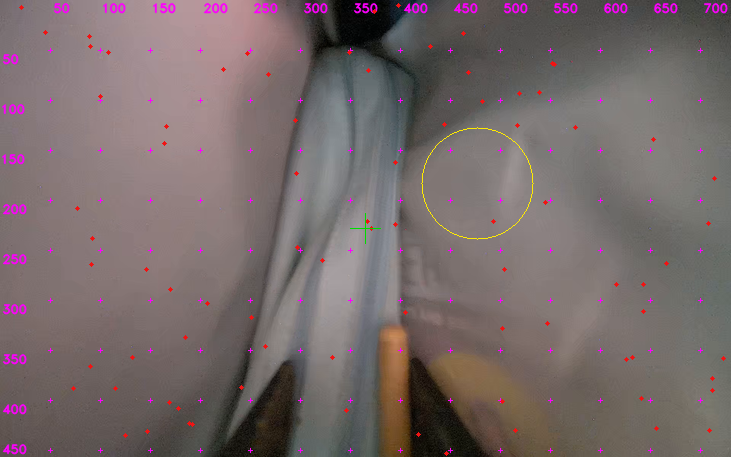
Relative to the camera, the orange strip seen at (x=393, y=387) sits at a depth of 3.2 inches.
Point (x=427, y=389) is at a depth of 3.1 inches.
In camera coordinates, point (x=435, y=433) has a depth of 2.7 inches.
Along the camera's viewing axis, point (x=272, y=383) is 3.1 inches out.
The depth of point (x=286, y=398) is 3.1 inches.
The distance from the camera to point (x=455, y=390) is 3.3 inches.
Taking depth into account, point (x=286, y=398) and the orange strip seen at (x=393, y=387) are 1.3 inches apart.
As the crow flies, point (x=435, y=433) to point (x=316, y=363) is 1.6 inches.
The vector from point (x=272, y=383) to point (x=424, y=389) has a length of 1.8 inches.
